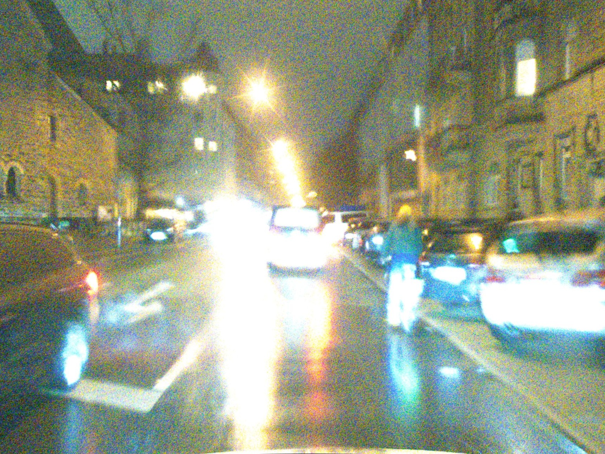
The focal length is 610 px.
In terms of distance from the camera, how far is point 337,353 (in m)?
7.37

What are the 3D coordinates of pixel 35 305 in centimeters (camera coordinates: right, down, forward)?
(-206, 58, 473)

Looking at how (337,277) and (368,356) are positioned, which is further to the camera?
(337,277)

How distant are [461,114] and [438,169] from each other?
15.1 feet

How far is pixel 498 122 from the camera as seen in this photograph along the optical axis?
23759 millimetres

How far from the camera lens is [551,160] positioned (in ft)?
69.9

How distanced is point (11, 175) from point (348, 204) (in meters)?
19.2

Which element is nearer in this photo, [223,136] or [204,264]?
[204,264]

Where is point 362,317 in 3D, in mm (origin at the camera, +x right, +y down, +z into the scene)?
(982, 1429, 10063)

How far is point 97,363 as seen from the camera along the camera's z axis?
6169 millimetres

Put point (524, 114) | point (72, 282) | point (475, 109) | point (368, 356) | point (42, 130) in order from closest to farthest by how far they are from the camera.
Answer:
point (72, 282), point (368, 356), point (524, 114), point (475, 109), point (42, 130)

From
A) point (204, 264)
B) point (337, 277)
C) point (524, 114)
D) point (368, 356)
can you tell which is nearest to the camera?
point (368, 356)

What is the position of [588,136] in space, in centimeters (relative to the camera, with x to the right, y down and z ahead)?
(882, -265, 1874)

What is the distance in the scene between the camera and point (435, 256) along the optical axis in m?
9.87

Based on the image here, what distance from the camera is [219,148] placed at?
77.1m

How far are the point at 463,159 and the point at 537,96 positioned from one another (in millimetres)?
8276

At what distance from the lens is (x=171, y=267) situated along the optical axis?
1837 centimetres

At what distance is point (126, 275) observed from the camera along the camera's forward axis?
15867 mm

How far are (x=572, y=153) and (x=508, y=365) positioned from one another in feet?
48.9

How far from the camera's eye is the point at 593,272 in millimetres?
6482

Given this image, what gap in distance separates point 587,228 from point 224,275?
1134 cm

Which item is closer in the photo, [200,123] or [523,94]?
[523,94]

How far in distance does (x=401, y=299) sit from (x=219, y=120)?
70739 millimetres
